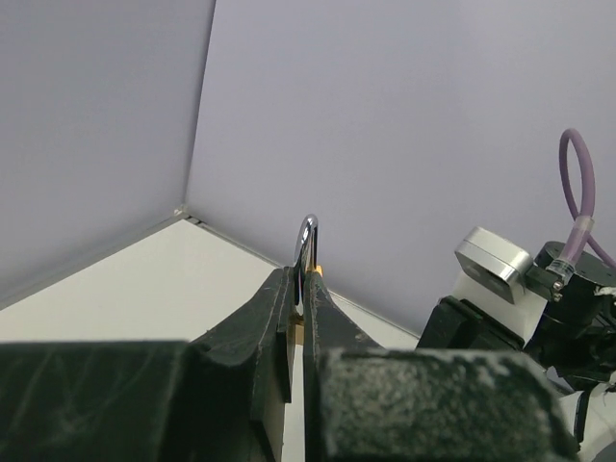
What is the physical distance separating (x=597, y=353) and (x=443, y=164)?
1.424 feet

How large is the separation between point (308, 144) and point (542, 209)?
44.3 centimetres

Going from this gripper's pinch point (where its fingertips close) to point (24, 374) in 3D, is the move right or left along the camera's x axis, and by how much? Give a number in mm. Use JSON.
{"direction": "left", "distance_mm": 21}

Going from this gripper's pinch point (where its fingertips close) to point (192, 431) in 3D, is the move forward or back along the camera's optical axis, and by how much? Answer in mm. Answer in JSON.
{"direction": "back", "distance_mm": 112}

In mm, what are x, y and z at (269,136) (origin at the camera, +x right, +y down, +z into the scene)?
(-91, -207, 791)

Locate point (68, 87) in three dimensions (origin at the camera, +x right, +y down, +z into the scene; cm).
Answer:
(-35.1, -21.3, 53.6)

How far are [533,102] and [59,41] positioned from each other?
0.693m

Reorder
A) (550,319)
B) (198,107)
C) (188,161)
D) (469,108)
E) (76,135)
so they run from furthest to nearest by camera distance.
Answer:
(188,161) > (198,107) > (469,108) > (76,135) > (550,319)

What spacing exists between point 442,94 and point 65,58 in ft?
1.878

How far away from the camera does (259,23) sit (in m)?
0.709

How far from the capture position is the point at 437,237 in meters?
0.731

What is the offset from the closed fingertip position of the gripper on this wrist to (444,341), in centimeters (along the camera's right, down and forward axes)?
(9.8, 5.9, 11.6)

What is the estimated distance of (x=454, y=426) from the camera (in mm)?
30

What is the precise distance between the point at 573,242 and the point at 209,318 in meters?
0.558

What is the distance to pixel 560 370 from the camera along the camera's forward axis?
0.319 metres

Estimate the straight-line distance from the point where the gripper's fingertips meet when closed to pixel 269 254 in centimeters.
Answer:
76.7

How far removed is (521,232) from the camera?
66.8cm

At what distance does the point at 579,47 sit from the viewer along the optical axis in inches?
21.22

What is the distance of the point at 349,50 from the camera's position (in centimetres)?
66.5

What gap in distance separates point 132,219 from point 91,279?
0.619ft

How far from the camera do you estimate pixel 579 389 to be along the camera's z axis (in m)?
0.323

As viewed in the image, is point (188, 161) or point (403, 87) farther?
point (188, 161)

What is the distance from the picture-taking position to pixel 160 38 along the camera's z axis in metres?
0.646

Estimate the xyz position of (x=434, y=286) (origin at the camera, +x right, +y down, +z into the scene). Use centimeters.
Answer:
(25.1, 10.6, 77.3)

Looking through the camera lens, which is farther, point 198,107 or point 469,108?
point 198,107

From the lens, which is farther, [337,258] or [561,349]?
[337,258]

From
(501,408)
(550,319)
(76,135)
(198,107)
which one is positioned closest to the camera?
(501,408)
